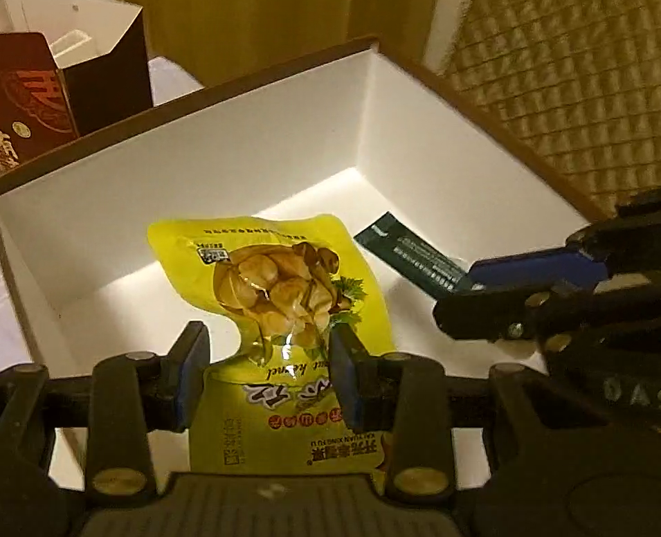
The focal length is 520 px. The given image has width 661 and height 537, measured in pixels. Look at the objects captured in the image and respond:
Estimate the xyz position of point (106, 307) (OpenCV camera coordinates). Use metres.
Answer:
(-0.135, 0.026, 0.293)

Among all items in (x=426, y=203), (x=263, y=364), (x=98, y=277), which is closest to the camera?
(x=263, y=364)

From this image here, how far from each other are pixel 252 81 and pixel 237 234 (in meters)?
0.132

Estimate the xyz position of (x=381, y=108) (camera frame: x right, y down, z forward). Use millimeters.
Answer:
(35, -104, 329)

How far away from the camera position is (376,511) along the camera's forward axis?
0.060 meters

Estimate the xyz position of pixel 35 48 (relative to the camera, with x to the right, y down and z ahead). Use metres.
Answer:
(-0.132, -0.097, 0.189)

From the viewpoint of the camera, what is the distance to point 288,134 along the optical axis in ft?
1.022

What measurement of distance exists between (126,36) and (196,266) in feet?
0.521

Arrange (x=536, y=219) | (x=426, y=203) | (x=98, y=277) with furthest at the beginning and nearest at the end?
(x=426, y=203) → (x=98, y=277) → (x=536, y=219)

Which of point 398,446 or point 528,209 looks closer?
point 398,446

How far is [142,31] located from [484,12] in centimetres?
50.8

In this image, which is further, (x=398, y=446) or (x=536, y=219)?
(x=536, y=219)

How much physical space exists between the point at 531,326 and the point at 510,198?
14.3cm

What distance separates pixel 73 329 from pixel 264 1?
1.311 feet

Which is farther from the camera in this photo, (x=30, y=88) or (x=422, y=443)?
(x=30, y=88)

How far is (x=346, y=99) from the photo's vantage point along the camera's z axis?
323 mm

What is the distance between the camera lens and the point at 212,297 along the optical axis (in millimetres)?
152

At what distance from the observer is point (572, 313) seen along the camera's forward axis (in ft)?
0.440

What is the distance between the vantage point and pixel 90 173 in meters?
0.231

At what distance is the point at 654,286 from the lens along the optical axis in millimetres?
115

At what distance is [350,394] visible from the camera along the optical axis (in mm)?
109

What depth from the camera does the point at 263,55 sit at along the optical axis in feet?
1.827

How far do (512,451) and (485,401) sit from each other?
0.80 inches
